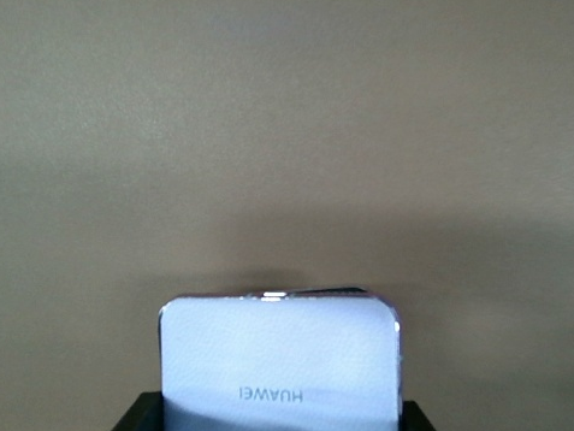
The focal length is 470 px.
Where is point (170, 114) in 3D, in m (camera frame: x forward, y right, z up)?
(0.181, -0.044, 0.038)

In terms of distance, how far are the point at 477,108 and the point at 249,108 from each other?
0.08 m

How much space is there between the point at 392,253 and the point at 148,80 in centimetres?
11.3

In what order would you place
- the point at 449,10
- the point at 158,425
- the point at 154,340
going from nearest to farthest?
the point at 158,425
the point at 449,10
the point at 154,340

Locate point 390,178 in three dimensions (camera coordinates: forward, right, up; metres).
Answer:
(0.173, 0.039, 0.014)

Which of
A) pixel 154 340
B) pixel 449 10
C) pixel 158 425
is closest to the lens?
pixel 158 425

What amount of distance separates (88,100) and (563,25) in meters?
0.18

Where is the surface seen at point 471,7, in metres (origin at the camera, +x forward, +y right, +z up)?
(0.166, 0.066, 0.074)

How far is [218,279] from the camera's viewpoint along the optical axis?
0.602ft

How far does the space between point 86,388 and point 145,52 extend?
5.37 inches

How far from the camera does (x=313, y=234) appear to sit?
17.8 cm

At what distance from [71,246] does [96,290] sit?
2.0 cm

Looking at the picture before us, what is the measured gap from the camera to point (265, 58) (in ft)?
0.58

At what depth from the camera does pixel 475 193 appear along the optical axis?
0.17 m

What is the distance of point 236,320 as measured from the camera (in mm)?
137

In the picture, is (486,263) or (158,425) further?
(486,263)

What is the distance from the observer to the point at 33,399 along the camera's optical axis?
196 mm

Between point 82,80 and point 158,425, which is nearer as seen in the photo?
point 158,425

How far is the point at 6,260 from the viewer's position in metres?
0.19

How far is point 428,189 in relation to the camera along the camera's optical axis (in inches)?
6.76

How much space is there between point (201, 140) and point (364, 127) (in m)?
0.06

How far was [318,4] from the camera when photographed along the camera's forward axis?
172 millimetres
